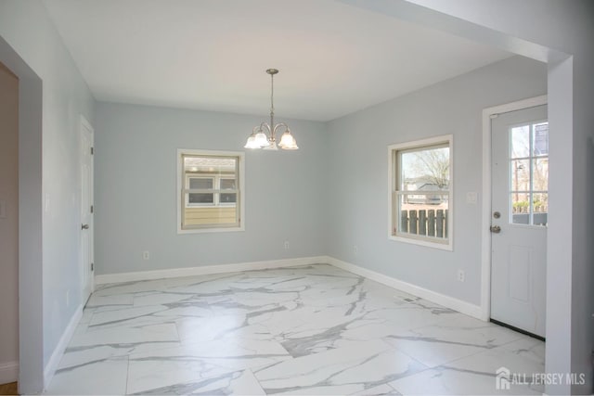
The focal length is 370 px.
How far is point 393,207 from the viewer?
16.1 ft

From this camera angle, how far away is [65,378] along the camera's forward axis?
2514 millimetres

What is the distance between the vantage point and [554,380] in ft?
7.38

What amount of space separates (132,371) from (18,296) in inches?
35.9

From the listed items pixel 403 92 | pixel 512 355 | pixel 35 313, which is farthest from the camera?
pixel 403 92

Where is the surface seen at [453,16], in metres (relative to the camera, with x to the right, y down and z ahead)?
(0.77, -0.89, 1.80)

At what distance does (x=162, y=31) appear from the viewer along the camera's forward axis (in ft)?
9.34

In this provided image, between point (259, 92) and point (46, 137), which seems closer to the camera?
point (46, 137)

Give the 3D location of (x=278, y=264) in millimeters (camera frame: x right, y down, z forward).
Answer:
(-301, 1111, 6090)

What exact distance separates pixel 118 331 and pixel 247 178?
3101mm

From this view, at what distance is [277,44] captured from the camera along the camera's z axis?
3.08 meters

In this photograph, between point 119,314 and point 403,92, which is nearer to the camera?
point 119,314

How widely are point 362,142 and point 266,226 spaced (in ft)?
6.74

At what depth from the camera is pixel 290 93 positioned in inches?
181

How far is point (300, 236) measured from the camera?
6305 millimetres

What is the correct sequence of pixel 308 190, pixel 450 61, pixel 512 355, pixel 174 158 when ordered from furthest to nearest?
pixel 308 190, pixel 174 158, pixel 450 61, pixel 512 355

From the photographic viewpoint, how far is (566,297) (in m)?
2.18

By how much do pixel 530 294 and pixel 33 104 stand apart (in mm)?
4110

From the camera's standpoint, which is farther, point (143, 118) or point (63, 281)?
point (143, 118)

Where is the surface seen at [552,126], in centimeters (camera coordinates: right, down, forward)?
(157, -44, 225)

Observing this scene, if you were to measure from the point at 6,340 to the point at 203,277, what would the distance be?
117 inches

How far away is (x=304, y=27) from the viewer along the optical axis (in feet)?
9.09

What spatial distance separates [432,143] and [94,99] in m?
4.37
